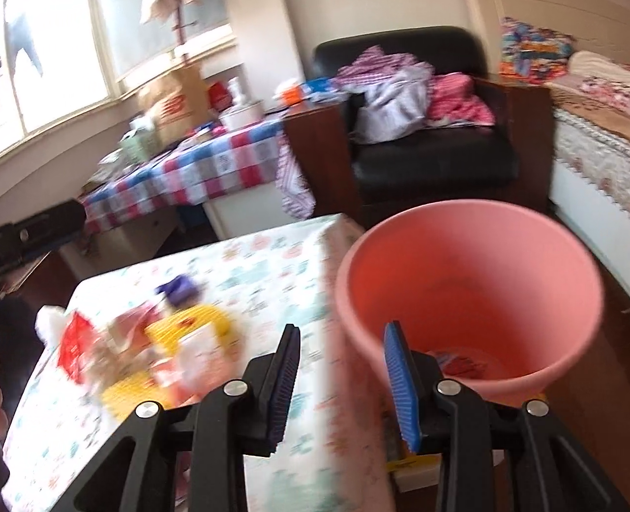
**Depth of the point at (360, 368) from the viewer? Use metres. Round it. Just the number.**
0.25

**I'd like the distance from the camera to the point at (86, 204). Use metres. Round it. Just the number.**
1.15

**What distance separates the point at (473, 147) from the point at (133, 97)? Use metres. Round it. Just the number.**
2.00

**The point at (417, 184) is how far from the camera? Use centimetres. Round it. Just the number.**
90

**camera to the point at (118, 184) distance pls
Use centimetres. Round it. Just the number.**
109

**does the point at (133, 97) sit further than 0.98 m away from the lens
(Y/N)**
Y

